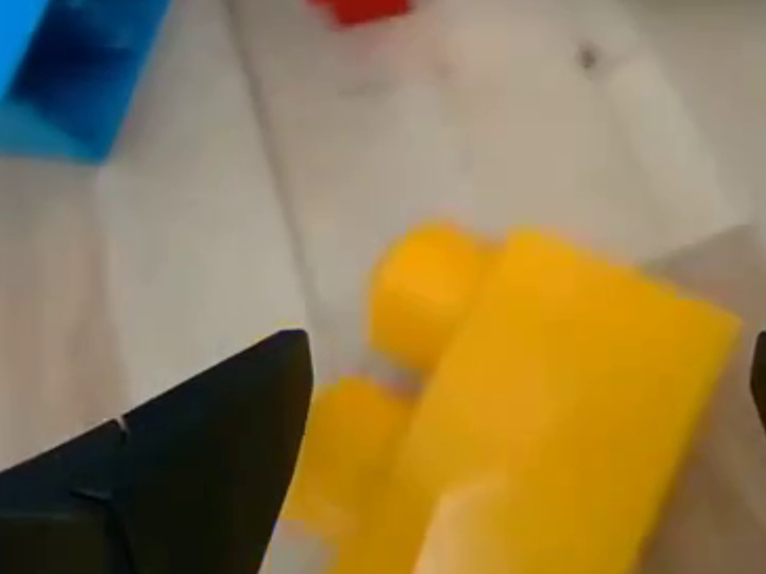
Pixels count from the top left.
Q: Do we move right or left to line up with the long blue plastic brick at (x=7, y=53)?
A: left
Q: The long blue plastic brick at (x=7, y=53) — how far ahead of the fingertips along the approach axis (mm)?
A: about 57mm
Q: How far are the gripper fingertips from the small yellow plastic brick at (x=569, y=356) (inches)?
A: about 0.2in
